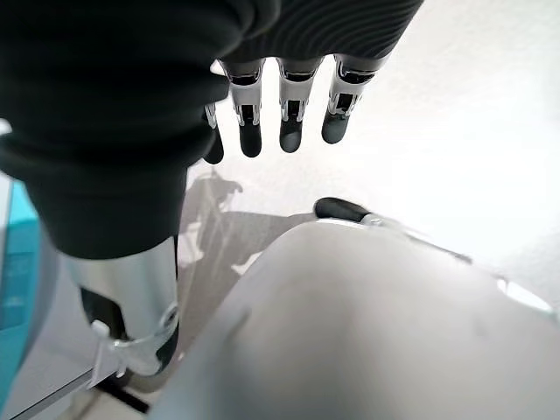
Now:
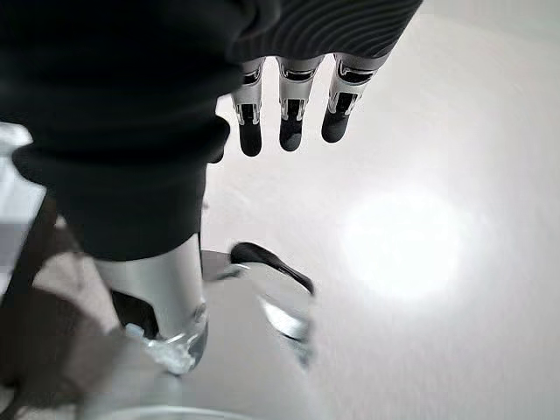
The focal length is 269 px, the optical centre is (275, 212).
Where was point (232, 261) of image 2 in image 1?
[319, 216]
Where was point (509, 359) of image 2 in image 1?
out of view
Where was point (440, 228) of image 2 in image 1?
[552, 165]
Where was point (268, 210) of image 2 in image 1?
[351, 165]
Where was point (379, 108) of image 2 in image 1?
[474, 33]
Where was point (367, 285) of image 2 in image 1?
[464, 232]
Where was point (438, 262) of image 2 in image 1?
[548, 203]
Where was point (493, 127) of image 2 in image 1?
out of view
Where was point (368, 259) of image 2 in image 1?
[464, 205]
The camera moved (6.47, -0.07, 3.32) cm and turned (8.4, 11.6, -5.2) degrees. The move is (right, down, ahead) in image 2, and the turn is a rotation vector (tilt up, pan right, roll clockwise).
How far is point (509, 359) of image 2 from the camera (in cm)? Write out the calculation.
In image 1: out of view, so can't triangulate
Depth ~ 55.6 cm
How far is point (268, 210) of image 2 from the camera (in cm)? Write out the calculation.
In image 1: (351, 165)
Lens distortion: small
With the camera's turn undone = (351, 165) rotated by (-8.4, -11.6, 5.2) degrees = (296, 210)
Shift in x = 296 - 268 = 28 px
Pixels from centre = 296 - 275 = 21 px
Depth = (focal length * move right - pixels from centre * move ahead) / shift = (269 * 6.47 - 21 * 3.32) / 28 = (1740.43 - 69.72) / 28 = 1670.71 / 28 = 59.7 cm
